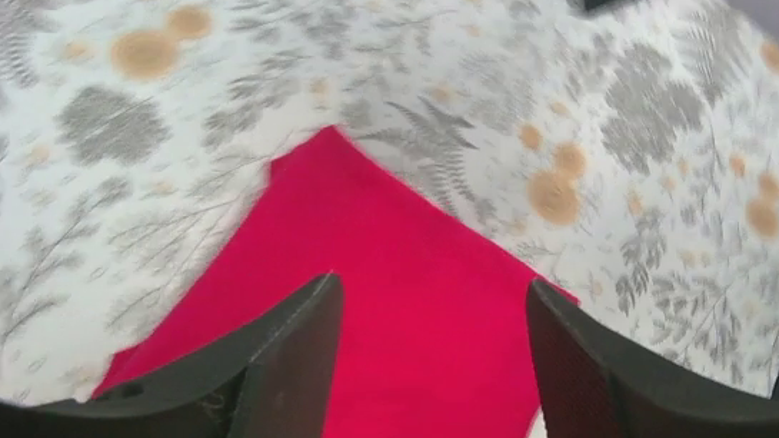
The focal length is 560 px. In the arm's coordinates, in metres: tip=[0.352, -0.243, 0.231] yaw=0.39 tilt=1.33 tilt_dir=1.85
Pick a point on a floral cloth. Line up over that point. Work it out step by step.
Floral cloth: at (186, 22)
Where the gripper would land: (289, 391)
Gap right in the image: about -0.102 m
Gap up in the image: about 0.249 m
Image right, in the arm's axes = (cos(yaw), sin(yaw)) = (cos(0.39), sin(0.39)) = (0.925, 0.380)
Image up, in the arm's axes = (-sin(yaw), cos(yaw)) = (-0.380, 0.925)
Move = gap right * image right + gap up * image up = -0.102 * (0.925, 0.380) + 0.249 * (-0.380, 0.925) = (-0.189, 0.192) m
New position = tip + move = (0.352, -0.243) + (-0.189, 0.192) = (0.163, -0.051) m
Distance to move = sqrt((-0.189)^2 + 0.192^2) = 0.269 m
Lined up before moving (within 0.02 m)? 0.269 >= 0.02, so no
